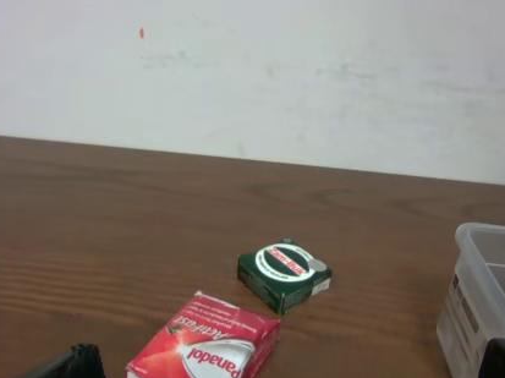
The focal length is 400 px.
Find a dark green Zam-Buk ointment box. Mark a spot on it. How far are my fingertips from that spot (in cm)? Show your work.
Where the fingertips would meet: pixel (279, 362), depth ≈ 9.5 cm
Dark green Zam-Buk ointment box: pixel (284, 274), depth ≈ 34.7 cm
Ahead = object depth - fingertip depth = 34.7 - 9.5 = 25.2 cm
Right of the fingertips ≈ 0.1 cm
Down from the fingertips ≈ 1.2 cm
Total distance = sqrt(ahead^2 + right^2 + down^2) = sqrt(25.2^2 + 0.1^2 + 1.2^2) = 25.2 cm
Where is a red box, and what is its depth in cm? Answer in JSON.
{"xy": [195, 368], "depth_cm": 24.6}
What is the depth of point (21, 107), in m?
0.588
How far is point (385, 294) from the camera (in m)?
0.379
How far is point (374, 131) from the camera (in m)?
0.591
